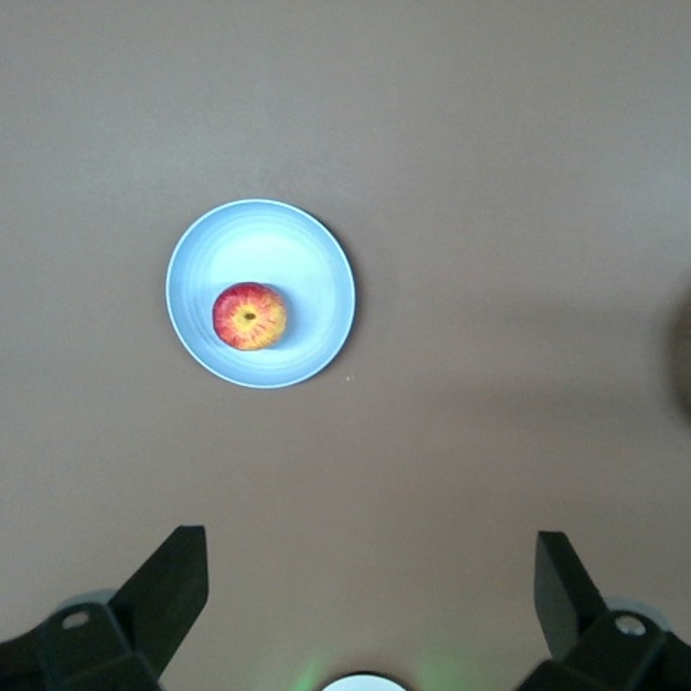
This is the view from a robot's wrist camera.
In the wrist view, how should the gripper be shifted to sit in line with the apple at (248,313) (cm)? Number only. Count left and down as positive.
Answer:
(14.7, -6.6)
How far is the apple at (248,313) beyond where the jaws currently end, along the gripper axis (cm)? Number only.
Answer:
39.3
